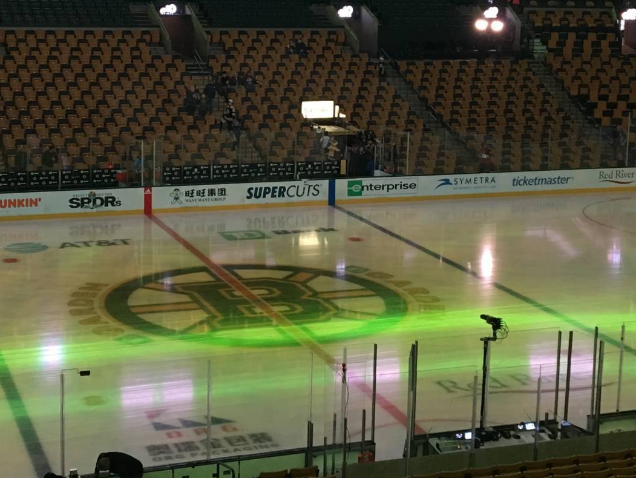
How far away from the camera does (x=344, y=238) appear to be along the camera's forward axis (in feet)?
79.3

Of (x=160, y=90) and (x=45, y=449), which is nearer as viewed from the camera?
(x=45, y=449)

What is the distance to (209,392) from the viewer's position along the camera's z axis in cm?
1268

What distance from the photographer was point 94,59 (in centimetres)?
3013

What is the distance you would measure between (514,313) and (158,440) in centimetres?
750

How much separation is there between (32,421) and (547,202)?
1915 cm

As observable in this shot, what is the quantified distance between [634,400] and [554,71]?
24.0m

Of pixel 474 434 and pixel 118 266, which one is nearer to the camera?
pixel 474 434

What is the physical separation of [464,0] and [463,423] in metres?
27.3

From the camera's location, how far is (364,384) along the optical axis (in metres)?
14.2

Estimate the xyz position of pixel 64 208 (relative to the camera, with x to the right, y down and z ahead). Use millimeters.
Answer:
(-6063, -725, 25832)

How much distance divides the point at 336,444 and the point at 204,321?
561cm

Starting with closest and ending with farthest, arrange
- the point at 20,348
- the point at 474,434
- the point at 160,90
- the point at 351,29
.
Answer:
1. the point at 474,434
2. the point at 20,348
3. the point at 160,90
4. the point at 351,29

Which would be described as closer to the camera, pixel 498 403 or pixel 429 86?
pixel 498 403

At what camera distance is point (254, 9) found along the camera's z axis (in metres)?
34.6

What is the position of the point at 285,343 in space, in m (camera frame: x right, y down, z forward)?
(-0.49, 1.53, 16.34)

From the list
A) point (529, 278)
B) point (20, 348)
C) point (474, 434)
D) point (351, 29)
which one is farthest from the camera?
point (351, 29)

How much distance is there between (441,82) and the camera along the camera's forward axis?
3353 centimetres

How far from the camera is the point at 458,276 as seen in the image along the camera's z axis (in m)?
20.7

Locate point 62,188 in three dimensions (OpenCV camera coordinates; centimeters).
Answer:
(-612, -121, 2579)

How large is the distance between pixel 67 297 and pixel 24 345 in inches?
109

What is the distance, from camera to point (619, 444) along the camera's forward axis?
12.8m

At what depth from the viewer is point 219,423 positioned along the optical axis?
1310cm
